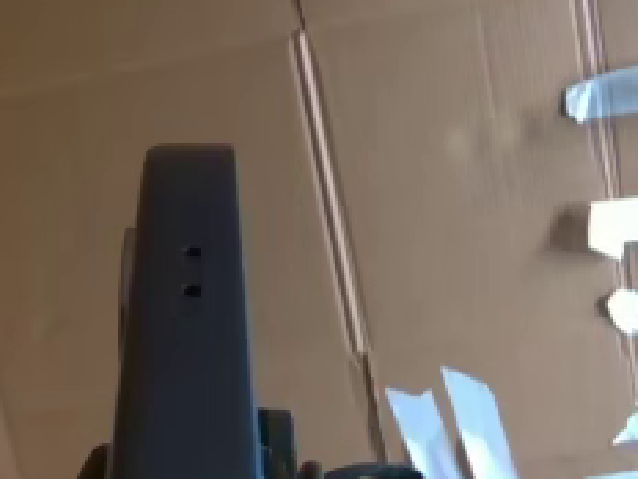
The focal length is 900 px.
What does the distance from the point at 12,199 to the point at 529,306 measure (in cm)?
60.1

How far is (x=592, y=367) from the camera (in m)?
1.09

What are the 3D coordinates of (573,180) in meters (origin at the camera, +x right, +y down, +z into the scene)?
(0.274, -0.067, 1.023)

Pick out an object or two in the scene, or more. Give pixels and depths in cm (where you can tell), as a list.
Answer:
- dark bar [196,339]
- cardboard wall [422,92]: 98.5 cm

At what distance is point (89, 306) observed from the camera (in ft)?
3.38

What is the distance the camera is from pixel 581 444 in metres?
1.11

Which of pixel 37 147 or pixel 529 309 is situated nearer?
pixel 37 147

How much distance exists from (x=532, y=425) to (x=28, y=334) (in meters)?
0.60

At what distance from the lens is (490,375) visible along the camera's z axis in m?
1.08

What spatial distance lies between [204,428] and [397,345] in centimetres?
99.4

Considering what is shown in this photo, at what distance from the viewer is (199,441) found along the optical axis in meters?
0.08

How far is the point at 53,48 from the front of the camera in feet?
3.10

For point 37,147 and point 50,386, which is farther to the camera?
point 50,386

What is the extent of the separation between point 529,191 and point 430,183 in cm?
10.9

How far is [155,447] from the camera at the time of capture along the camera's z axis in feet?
0.26

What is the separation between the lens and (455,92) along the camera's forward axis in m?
0.99

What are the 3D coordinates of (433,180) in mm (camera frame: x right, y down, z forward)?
(122, -67, 1012)

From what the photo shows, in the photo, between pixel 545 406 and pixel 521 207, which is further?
pixel 545 406
